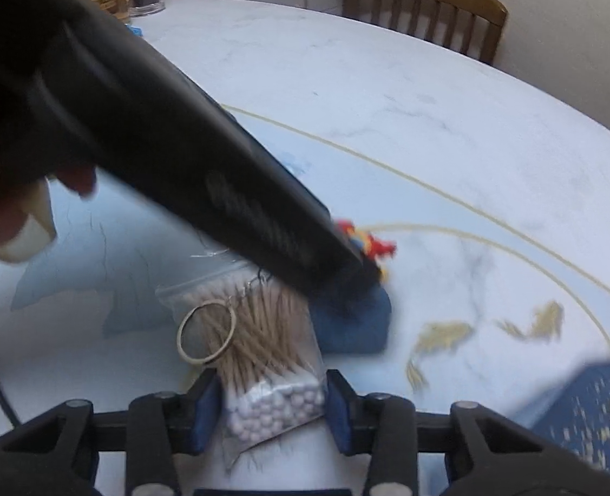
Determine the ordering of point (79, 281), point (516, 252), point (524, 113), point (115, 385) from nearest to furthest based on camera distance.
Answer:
1. point (115, 385)
2. point (79, 281)
3. point (516, 252)
4. point (524, 113)

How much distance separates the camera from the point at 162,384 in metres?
0.160

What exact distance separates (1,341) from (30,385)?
36mm

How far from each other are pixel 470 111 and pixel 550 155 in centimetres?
8.6

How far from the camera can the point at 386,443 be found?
0.073 m

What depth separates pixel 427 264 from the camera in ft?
0.705

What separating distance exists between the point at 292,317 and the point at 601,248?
243 millimetres

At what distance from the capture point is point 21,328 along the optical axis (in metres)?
0.170

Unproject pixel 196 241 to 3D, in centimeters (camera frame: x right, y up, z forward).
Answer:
(-6.0, 0.4, 21.7)

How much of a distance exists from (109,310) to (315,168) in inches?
6.16

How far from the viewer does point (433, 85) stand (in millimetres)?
372

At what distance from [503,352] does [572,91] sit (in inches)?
41.51

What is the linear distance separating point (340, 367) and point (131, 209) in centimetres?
15.6

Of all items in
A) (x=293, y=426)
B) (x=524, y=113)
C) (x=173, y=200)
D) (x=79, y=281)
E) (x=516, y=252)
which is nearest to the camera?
(x=173, y=200)

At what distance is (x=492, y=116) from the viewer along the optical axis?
1.127 ft

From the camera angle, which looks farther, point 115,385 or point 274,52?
point 274,52

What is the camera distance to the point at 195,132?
2.59 inches

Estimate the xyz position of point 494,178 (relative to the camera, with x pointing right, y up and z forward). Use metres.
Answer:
(0.142, 0.054, 0.275)

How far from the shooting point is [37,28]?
53mm

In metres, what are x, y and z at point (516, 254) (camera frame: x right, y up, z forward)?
(0.131, -0.002, 0.226)

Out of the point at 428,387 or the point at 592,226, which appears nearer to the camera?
the point at 428,387

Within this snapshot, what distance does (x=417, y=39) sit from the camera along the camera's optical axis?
1.541 feet

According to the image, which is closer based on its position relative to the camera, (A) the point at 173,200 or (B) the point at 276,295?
(A) the point at 173,200
